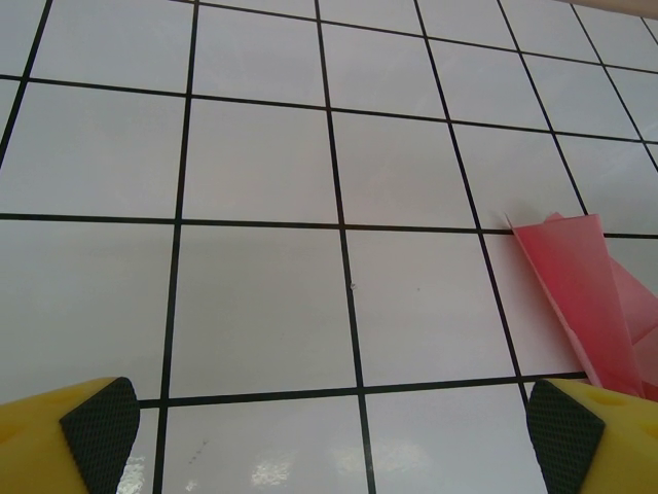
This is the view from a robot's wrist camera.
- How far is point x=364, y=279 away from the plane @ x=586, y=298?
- 144 mm
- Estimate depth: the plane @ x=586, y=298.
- 257 mm
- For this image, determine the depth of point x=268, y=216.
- 253 mm
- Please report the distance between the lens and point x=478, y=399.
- 230 mm
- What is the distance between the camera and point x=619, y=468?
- 65 mm
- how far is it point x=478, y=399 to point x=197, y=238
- 186 mm
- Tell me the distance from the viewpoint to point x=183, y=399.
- 198 mm
